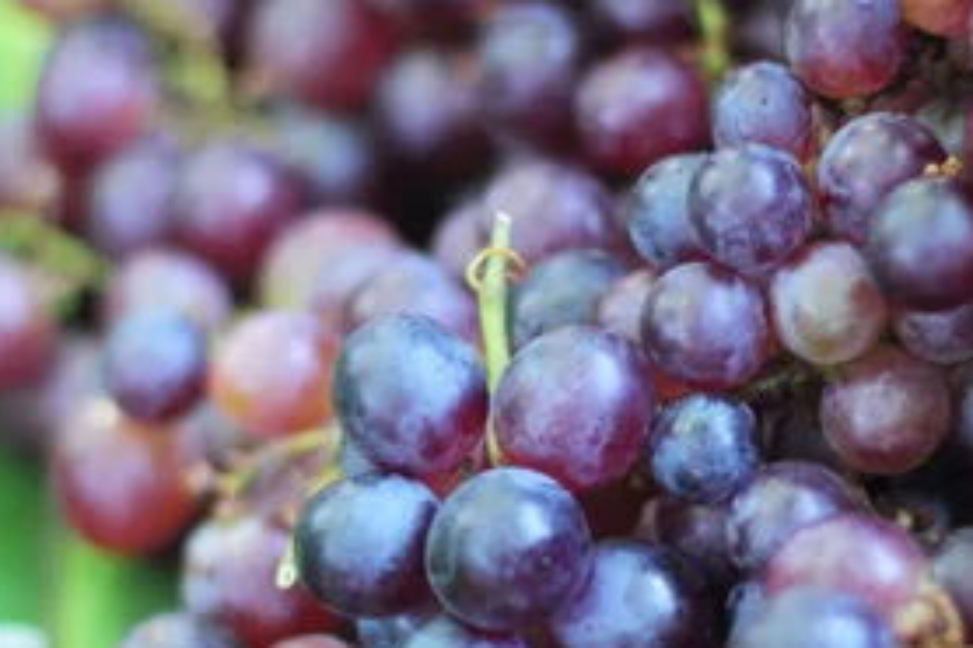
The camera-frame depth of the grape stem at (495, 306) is 30.4 cm.
